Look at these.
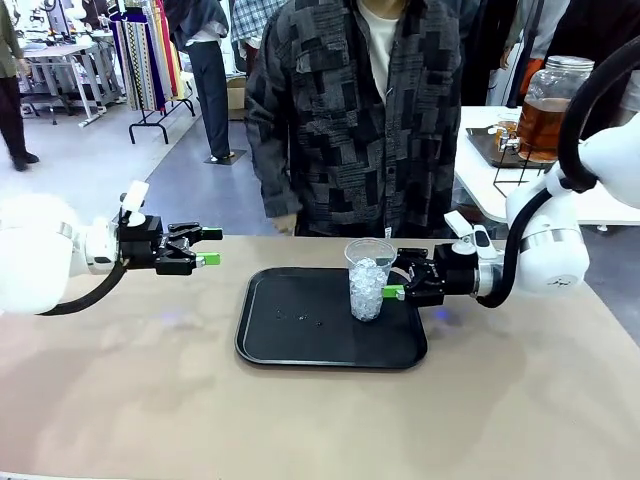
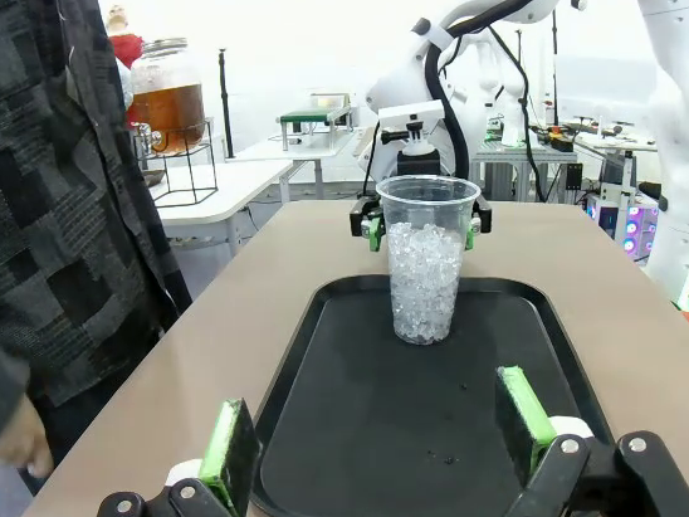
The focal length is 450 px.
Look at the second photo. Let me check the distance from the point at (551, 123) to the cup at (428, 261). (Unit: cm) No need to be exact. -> 284 cm.
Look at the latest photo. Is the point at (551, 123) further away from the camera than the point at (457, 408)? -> Yes.
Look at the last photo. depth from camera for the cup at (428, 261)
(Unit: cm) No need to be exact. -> 39 cm.
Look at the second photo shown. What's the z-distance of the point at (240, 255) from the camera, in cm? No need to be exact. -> 66 cm.
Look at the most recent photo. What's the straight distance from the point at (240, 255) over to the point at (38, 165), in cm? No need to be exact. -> 34 cm.
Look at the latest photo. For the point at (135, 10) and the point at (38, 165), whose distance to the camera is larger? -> The point at (135, 10).
